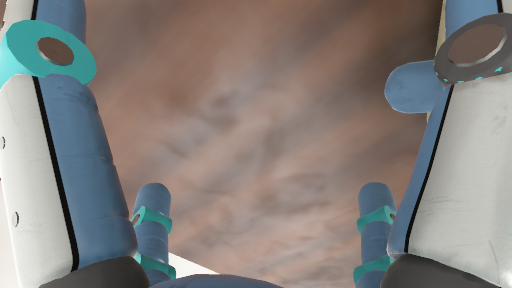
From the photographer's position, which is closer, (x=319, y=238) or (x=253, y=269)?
(x=319, y=238)

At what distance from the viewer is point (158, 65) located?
6.05 inches

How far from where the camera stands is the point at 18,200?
0.048 meters

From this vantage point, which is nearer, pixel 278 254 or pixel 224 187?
pixel 224 187

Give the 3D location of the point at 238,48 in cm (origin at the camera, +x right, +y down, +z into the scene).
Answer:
(-0.8, -4.2, 14.7)

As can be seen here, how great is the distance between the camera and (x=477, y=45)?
5.7 cm

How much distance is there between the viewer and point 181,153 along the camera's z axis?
0.192 m

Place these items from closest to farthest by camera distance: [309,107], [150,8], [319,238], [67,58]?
1. [67,58]
2. [150,8]
3. [309,107]
4. [319,238]

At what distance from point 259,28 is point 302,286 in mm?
249

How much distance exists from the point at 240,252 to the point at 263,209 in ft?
0.198

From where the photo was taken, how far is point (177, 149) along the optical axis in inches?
7.49

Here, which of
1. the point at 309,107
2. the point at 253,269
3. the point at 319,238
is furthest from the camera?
the point at 253,269

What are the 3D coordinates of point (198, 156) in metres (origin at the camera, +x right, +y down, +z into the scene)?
(-0.033, 0.007, 0.194)

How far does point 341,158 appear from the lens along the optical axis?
0.194 meters

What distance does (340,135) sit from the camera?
0.182 m

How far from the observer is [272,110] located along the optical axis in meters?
0.171

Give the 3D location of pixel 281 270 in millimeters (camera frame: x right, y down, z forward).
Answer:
(22, 108, 288)

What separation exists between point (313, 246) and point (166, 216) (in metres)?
0.148

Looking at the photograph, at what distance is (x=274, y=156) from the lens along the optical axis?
193 millimetres

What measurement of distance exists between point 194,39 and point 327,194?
0.128 metres

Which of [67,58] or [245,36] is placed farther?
[245,36]

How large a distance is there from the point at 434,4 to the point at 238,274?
0.249m

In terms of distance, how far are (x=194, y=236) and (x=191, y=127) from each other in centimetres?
10.8
